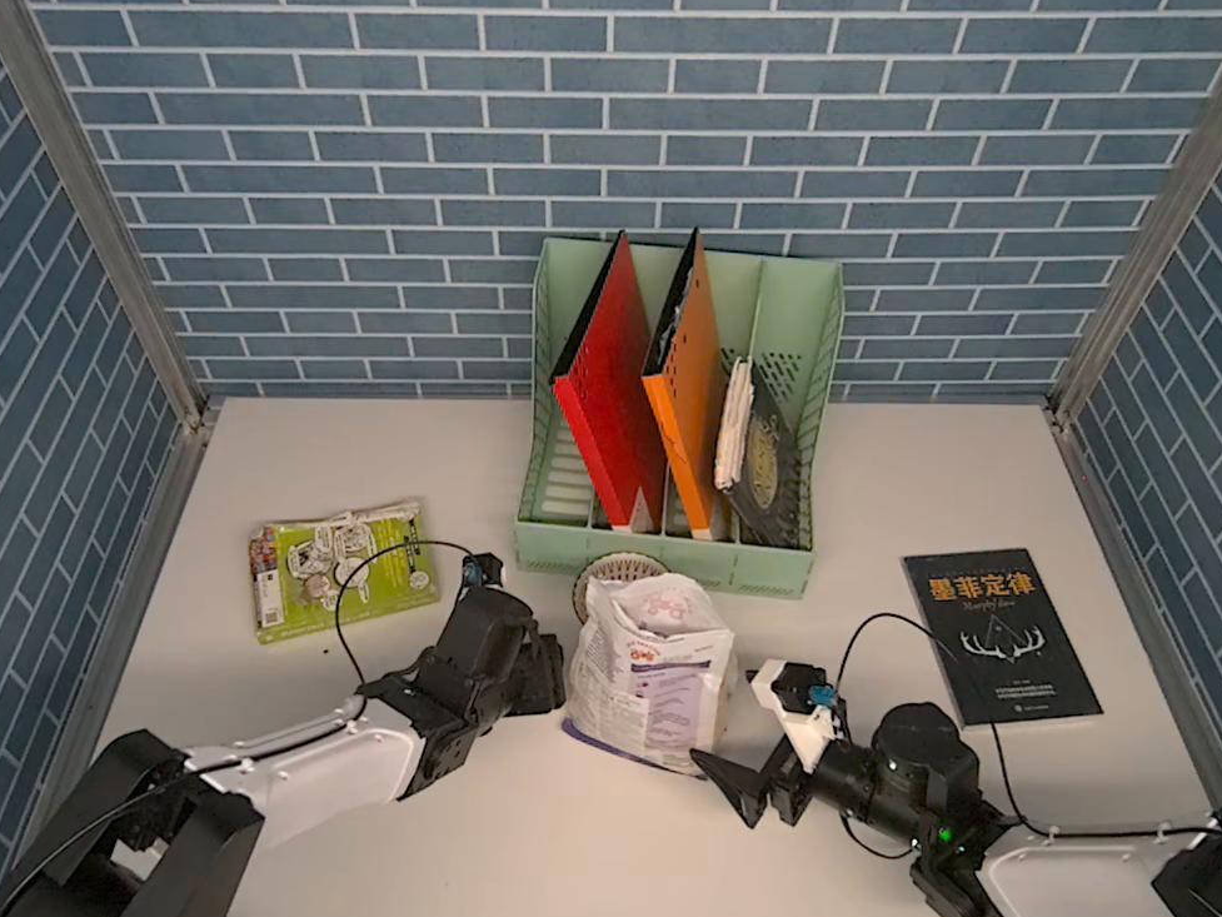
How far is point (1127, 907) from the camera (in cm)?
54.0
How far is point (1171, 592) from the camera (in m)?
1.069
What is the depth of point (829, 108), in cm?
95.0
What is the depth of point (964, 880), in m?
0.659
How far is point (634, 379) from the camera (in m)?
0.829
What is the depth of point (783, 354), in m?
1.099
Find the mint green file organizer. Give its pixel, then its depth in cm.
(786, 309), 105.0 cm
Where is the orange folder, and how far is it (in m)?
(689, 395), 0.935 m
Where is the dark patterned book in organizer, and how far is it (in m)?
(769, 506), 0.995 m
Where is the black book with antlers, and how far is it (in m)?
(1004, 656), 0.985 m
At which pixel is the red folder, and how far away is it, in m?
(608, 402), 0.864 m
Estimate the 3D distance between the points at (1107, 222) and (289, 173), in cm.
93.3
